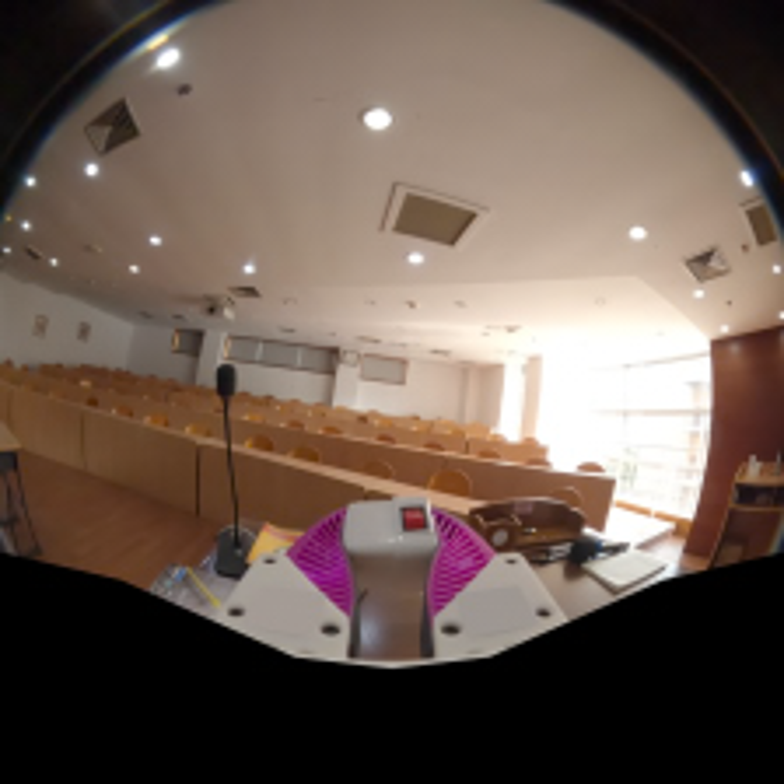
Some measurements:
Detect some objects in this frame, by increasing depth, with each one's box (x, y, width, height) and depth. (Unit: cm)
black gooseneck microphone: [214, 364, 42, 214], 54.0 cm
wooden chair: [550, 486, 34, 22], 207.2 cm
wooden chair: [427, 469, 45, 28], 269.5 cm
wooden chair: [364, 458, 32, 22], 291.3 cm
wooden chair: [287, 444, 35, 18], 316.6 cm
wooden chair: [245, 434, 31, 18], 320.2 cm

